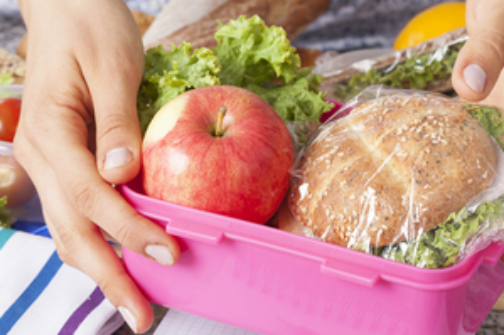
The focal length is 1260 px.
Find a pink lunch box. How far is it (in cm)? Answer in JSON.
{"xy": [321, 287], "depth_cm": 53.2}
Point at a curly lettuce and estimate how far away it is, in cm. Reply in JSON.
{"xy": [235, 68], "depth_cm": 62.6}
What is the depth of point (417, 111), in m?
0.557
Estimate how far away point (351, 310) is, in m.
0.534
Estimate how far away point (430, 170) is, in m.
0.533
